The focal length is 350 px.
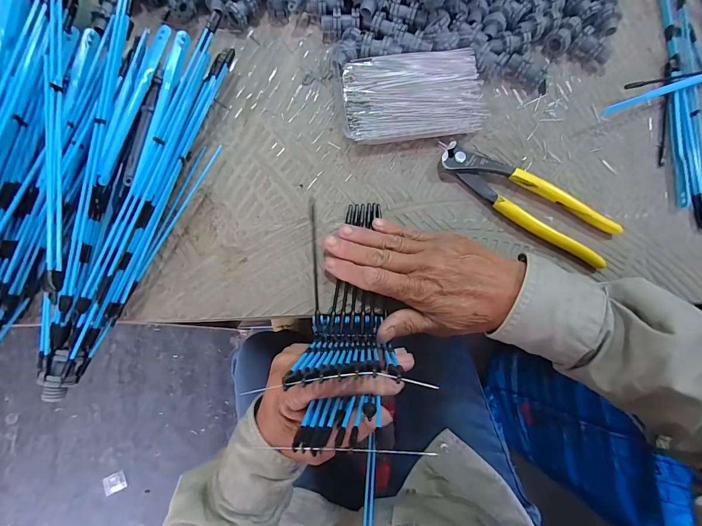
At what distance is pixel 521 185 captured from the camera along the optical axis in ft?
1.030

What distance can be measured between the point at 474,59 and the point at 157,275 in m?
0.350

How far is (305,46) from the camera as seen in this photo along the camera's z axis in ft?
1.151

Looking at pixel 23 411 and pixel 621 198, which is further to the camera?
pixel 23 411

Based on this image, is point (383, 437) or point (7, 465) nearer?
point (383, 437)

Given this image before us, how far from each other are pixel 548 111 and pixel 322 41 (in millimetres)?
236

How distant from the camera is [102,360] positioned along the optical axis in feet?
3.193

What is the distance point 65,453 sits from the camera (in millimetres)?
920

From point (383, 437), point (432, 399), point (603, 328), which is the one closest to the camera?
point (603, 328)

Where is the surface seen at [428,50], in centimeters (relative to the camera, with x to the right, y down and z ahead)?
(7.4, -20.4, 33.2)

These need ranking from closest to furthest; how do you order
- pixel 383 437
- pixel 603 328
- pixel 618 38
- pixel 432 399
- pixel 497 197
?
pixel 603 328
pixel 497 197
pixel 618 38
pixel 432 399
pixel 383 437

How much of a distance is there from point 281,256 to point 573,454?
74.0cm

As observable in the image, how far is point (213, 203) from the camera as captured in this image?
1.019ft

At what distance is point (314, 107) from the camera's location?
336 millimetres

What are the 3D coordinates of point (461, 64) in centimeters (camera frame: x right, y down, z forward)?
(10.4, -18.8, 32.7)

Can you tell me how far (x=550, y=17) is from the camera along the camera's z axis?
13.36 inches

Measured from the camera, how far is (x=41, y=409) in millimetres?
933

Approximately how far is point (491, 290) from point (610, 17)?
31.4cm

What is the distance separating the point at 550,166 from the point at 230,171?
29.9 cm

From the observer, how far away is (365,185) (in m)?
0.320

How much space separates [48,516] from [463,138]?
132.0 cm

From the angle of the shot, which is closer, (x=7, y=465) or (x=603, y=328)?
(x=603, y=328)

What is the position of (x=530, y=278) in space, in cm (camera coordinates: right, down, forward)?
(12.9, 1.1, 25.0)
